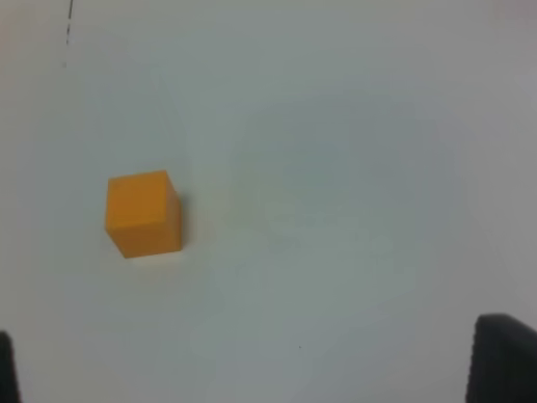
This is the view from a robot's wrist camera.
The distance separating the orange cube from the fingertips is 0.231 m.
